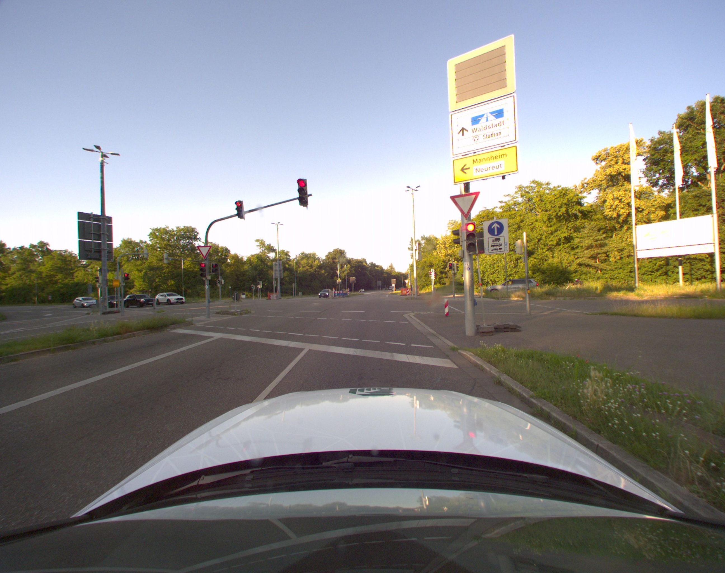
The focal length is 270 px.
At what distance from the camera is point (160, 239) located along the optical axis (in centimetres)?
6555

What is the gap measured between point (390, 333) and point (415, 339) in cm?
104

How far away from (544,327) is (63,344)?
13557 mm

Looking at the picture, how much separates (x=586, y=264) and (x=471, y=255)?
44.5 m

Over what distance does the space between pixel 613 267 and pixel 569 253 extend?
312 inches

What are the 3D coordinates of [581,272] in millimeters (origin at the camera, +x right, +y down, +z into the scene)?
(28759, -1582, 36409)

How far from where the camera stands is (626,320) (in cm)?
874

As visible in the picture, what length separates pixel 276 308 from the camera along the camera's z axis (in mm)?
21235

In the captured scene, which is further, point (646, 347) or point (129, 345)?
point (129, 345)

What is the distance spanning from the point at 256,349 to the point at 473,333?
5.90 m

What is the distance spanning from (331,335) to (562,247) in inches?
1895

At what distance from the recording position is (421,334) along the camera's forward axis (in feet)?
26.6

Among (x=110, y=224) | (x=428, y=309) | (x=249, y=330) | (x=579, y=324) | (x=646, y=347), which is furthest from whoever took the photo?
(x=110, y=224)

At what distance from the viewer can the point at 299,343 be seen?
7298mm

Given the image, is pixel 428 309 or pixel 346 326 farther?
pixel 428 309

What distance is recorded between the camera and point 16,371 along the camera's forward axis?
5.30 metres

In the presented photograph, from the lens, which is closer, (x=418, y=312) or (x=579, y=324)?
(x=579, y=324)

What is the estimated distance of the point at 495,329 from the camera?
7983mm

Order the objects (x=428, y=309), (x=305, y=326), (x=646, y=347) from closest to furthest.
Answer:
(x=646, y=347), (x=305, y=326), (x=428, y=309)

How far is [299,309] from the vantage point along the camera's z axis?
19.2 m

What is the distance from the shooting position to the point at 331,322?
37.4ft

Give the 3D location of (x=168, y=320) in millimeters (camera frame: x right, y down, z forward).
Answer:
(-8029, 1417, 10946)

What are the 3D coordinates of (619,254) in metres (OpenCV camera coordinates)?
(32.40, -3.89, 34.92)
